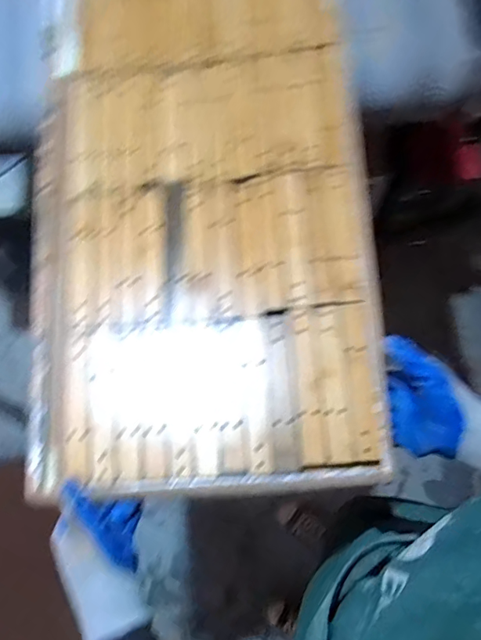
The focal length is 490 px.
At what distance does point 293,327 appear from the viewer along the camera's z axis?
58.0cm

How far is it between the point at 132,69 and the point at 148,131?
0.407ft

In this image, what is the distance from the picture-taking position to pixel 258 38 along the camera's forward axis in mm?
784

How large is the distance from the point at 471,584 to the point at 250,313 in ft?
1.267

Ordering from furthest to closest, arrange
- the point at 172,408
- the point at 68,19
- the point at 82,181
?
the point at 68,19
the point at 82,181
the point at 172,408

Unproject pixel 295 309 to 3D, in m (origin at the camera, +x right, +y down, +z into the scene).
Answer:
(0.064, -0.005, 0.587)

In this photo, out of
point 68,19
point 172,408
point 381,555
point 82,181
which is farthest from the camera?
point 68,19

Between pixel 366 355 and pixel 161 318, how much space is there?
0.242 m

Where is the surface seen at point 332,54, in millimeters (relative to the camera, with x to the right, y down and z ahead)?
(120, -337, 738)

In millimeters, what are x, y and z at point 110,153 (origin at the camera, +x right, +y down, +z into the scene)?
(-173, -208, 699)

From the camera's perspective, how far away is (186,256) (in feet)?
2.039

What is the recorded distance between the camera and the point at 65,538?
17.11 inches

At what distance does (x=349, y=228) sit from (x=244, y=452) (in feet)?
0.998

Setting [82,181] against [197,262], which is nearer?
[197,262]

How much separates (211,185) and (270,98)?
150 mm

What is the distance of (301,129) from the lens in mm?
696

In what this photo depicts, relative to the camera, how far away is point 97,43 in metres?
0.803

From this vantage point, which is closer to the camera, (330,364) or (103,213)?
(330,364)

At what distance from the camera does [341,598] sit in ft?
1.572

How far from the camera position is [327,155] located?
2.225 feet

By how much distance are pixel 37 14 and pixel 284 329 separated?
63.8 centimetres

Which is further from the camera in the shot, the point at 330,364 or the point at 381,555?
the point at 330,364

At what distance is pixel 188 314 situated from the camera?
0.591 metres
